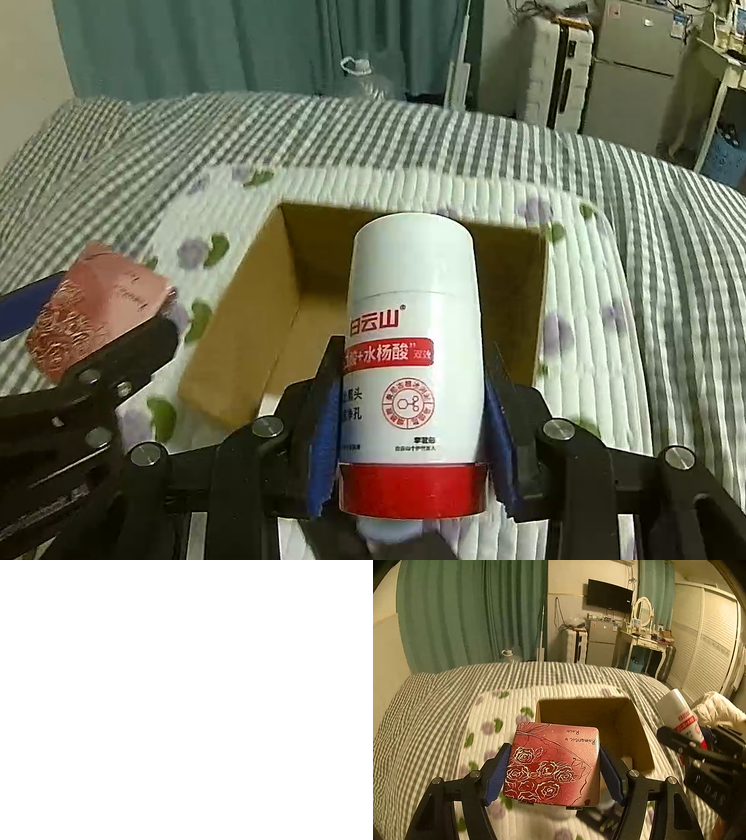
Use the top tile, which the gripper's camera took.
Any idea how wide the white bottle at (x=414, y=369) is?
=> 3.3 cm.
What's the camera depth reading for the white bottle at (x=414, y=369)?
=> 8.8 cm.
